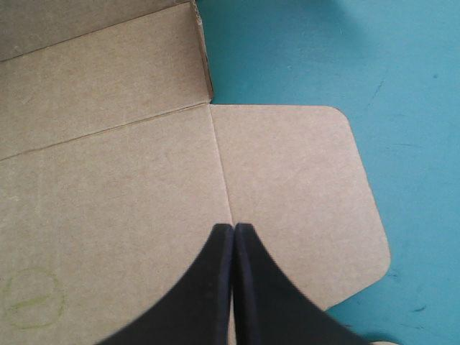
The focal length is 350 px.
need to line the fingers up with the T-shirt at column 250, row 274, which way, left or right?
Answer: not in this picture
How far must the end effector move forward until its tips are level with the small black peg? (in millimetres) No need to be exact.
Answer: no small black peg visible
Give the pixel coordinates of the faint green circle.
Answer: column 32, row 297
